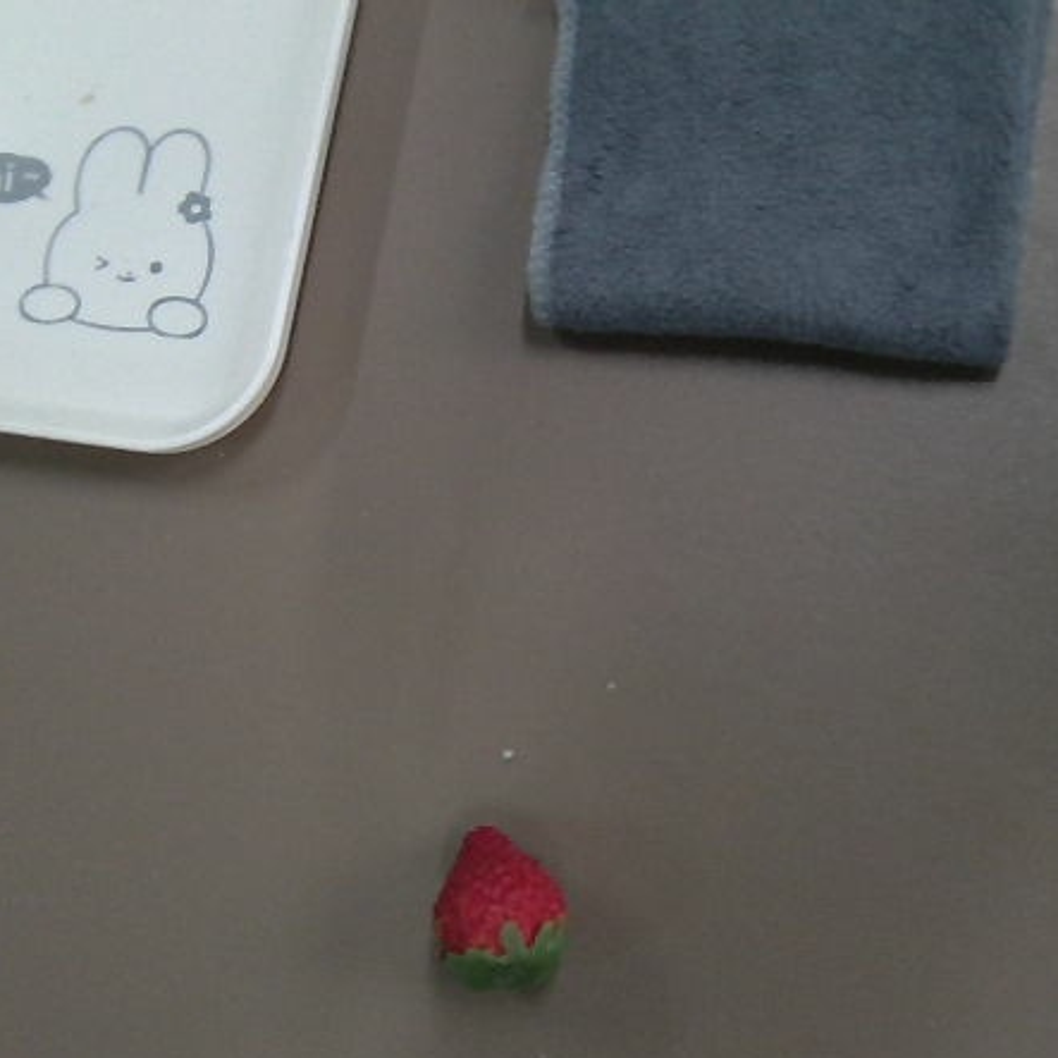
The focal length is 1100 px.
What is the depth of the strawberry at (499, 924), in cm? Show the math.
True span ≈ 3.6 cm
Edges: (499, 829), (499, 987)
Apparent span = 987 - 829 = 158 px
Distance = focal length * true span / apparent span = 1100 * 3.6 / 158 = 25.1 cm
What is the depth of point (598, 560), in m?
0.286
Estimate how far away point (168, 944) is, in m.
0.288
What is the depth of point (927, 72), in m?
0.282
